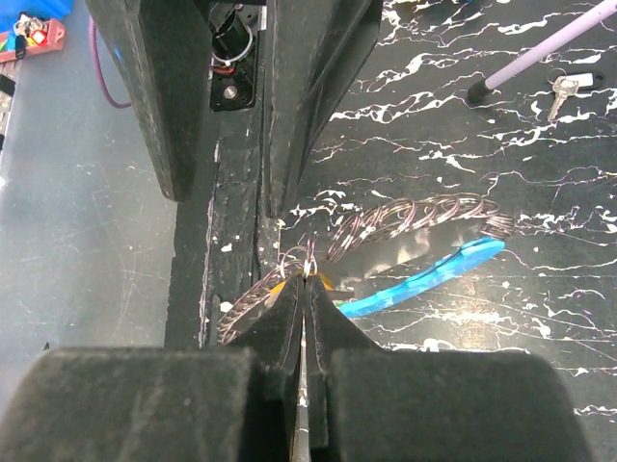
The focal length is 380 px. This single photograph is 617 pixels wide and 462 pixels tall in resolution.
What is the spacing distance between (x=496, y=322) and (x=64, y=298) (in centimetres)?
58.5

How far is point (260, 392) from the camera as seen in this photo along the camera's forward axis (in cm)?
4.2

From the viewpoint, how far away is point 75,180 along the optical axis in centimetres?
60.3

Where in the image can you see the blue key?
(451,268)

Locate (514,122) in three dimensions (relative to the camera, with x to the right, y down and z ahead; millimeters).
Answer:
(235, -129, 429)

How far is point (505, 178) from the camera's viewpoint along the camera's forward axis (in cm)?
41.9

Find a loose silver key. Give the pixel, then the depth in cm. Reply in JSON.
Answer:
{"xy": [558, 91], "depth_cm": 42.0}

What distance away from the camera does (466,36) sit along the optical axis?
0.468m

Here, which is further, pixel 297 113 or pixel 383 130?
pixel 383 130

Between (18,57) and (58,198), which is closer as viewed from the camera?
(58,198)

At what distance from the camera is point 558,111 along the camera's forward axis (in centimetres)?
41.8

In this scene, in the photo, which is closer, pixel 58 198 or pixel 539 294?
pixel 539 294

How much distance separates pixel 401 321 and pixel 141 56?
14.91 inches

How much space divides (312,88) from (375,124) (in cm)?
39.1

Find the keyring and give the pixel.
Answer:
(406, 218)

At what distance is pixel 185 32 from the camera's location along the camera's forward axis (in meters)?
0.117

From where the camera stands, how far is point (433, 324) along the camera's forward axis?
16.06 inches

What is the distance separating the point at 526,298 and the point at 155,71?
0.407 metres

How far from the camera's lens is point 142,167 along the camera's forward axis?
0.568 metres

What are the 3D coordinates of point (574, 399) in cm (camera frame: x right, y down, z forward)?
(25.5, 15.9, 35.9)
